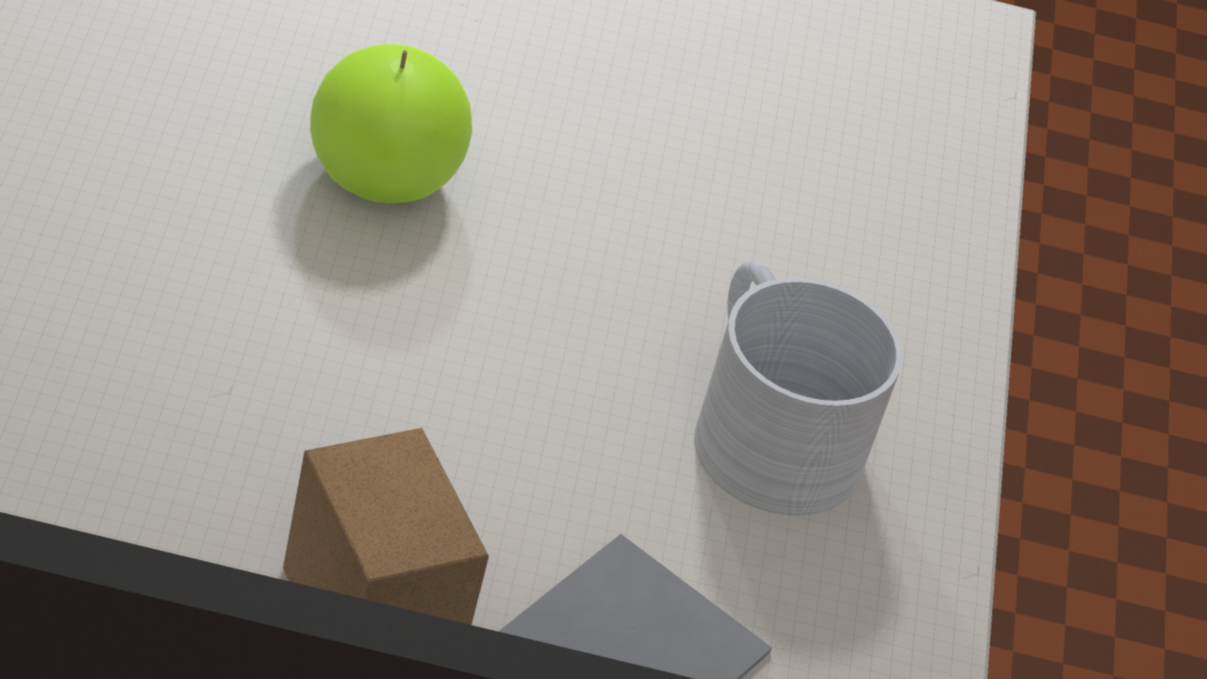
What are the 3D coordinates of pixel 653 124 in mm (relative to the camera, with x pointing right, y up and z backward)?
(27, 118, -1720)

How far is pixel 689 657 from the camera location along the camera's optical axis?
4.756ft

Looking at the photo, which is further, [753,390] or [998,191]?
[998,191]

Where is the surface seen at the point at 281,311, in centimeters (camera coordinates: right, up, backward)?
(-16.0, 1.4, -156.3)

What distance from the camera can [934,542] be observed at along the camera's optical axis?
5.042 feet

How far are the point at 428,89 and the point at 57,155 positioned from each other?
19.5 centimetres

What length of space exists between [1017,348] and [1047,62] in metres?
0.386

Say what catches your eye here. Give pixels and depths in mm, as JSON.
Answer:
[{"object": "mug", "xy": [806, 357], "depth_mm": 1570}]

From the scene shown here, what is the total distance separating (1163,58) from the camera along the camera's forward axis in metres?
2.891

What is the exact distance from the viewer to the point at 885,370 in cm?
152.7

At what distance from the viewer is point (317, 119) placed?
1.600 metres

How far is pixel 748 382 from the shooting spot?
1.488m

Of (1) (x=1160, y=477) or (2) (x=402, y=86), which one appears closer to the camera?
(2) (x=402, y=86)

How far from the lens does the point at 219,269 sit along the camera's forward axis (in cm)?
157.6

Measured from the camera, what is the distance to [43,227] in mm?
1573

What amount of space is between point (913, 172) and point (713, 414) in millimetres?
273

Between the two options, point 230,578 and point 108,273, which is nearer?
point 230,578

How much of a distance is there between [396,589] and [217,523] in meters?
0.137
